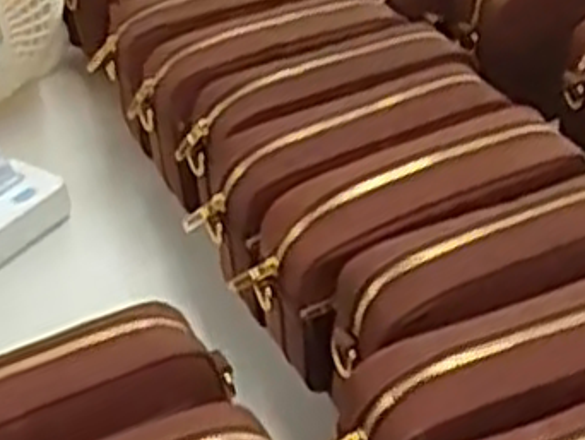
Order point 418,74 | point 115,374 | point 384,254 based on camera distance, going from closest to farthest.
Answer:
point 115,374
point 384,254
point 418,74

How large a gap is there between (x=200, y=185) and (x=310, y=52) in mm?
115

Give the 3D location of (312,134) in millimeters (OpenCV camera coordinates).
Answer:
(12, -51, 653)

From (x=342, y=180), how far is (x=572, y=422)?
192mm

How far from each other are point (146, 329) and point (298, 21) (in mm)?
312

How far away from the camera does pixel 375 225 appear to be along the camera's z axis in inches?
22.89

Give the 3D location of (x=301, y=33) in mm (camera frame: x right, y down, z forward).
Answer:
(6, -127, 742)

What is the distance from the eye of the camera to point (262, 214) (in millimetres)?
638

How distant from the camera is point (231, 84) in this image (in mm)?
710

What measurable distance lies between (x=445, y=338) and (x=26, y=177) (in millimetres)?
401

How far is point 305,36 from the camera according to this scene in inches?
29.05

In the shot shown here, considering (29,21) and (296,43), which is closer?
(296,43)

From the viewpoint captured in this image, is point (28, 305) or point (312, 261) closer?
point (312, 261)

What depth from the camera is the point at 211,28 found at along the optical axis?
75.8 centimetres

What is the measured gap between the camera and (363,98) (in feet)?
2.222

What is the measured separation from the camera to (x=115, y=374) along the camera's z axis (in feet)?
1.667

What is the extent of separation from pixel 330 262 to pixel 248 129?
0.408ft

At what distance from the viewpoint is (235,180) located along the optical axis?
64.5cm

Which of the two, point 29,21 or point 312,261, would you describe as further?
point 29,21

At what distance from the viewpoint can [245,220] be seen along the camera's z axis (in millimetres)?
642

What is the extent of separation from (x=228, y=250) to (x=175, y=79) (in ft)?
0.469

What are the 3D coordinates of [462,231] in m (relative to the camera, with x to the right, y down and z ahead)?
(0.088, 0.006, 0.577)

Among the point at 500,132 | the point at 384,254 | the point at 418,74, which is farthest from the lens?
the point at 418,74
